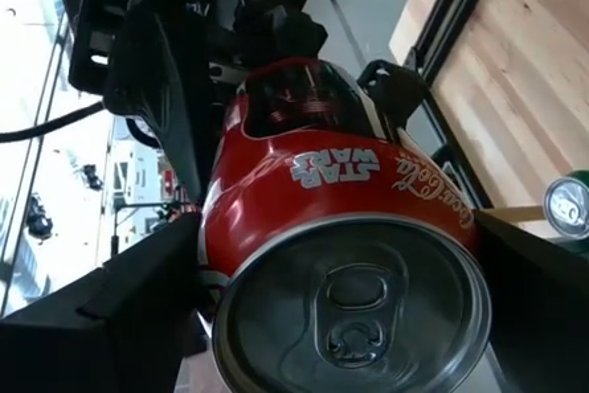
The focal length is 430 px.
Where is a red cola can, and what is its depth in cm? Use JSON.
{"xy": [342, 275], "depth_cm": 8.4}
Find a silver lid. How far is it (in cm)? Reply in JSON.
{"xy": [572, 208], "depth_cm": 36.5}
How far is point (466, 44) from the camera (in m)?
0.691
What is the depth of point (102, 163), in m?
4.254
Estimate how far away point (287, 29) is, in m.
0.211
